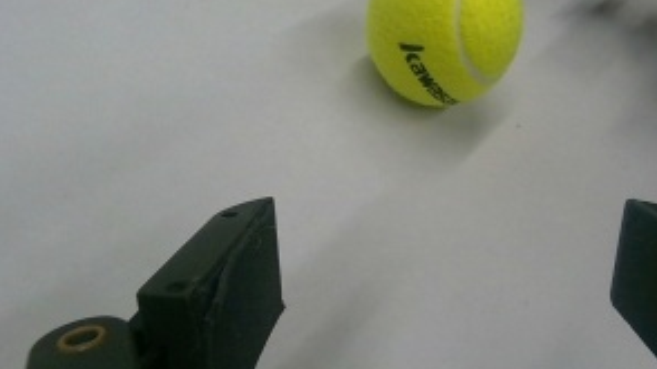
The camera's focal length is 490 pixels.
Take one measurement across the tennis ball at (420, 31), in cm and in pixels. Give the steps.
True size ≈ 6.1 cm
Edges: (367, 31), (519, 31)
Apparent size = 519 − 367 = 152 px
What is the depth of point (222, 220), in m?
0.089
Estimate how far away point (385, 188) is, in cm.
19.5
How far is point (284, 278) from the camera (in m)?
0.162
